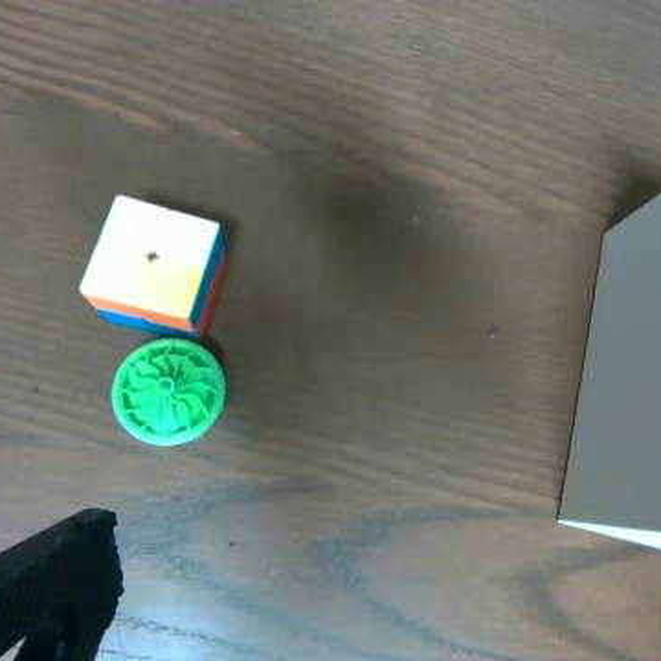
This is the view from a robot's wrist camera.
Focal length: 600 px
forward fingertip travel left to the small colour cube at column 153, row 278 (inches) ... 7
jaw tip to the green disc at column 168, row 392 distance (inches) ... 9
the small colour cube at column 153, row 278 offset from gripper (L/R) (inches; count right as positive) ... -4
